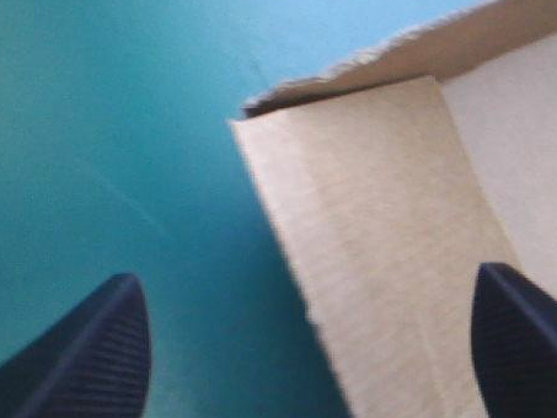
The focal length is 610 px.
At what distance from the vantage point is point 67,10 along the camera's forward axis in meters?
0.270

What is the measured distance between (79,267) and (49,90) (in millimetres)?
80

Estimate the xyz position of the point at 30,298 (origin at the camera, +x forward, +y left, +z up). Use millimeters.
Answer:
(283, 110, -39)

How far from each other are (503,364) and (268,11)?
197 millimetres

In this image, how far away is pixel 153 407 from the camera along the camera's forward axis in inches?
11.09

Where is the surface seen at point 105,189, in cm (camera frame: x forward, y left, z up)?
(27.5, 7.7, 0.9)

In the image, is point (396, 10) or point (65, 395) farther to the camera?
point (396, 10)

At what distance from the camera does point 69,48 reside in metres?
0.271

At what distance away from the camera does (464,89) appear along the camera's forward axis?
24.6 centimetres

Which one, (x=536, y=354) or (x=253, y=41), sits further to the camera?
(x=253, y=41)

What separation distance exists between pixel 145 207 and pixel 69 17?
91 millimetres

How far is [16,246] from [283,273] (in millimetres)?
120

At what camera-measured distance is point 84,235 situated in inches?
10.92

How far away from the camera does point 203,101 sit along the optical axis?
0.267 m

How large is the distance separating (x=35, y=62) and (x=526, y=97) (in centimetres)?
21.3

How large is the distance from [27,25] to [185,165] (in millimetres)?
94

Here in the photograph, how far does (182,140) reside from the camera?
270 mm

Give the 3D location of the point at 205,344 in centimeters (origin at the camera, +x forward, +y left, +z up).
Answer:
(27.6, 3.2, -5.9)

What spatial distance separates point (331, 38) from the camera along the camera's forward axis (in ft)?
0.852

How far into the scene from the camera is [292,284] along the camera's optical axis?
0.271 meters

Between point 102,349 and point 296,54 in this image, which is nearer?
point 102,349
